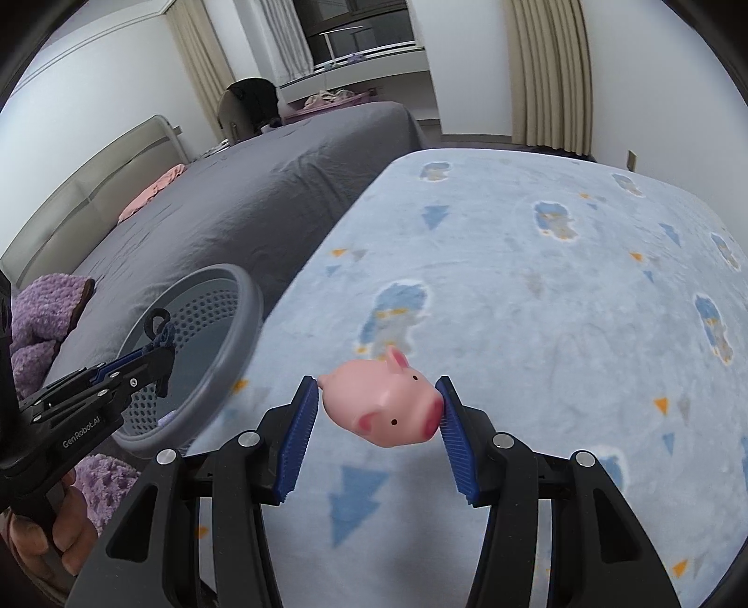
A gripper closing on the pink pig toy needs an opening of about 40 millimetres.
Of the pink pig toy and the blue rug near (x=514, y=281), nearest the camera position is the pink pig toy.
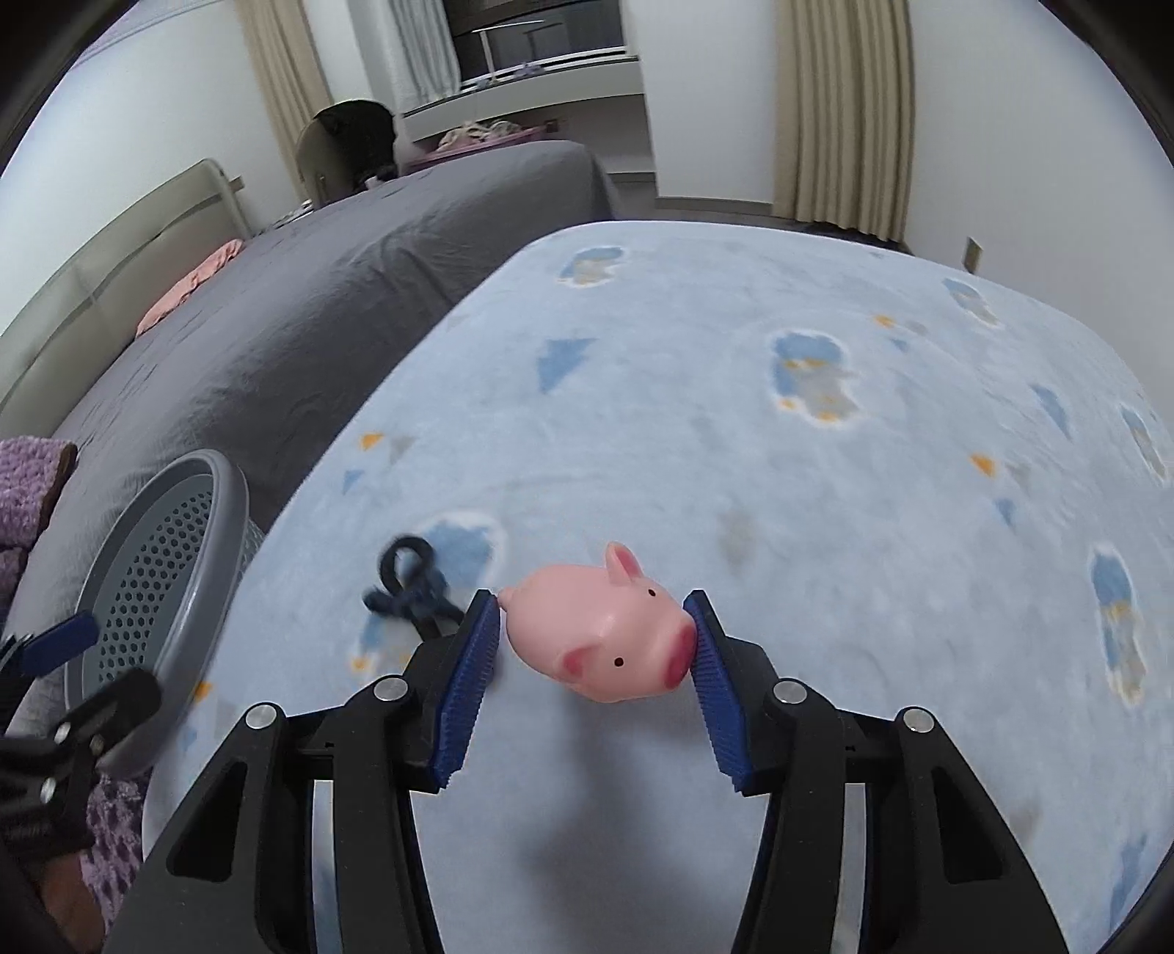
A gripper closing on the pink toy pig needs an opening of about 40 millimetres.
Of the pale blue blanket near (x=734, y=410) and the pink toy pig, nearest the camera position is the pink toy pig.
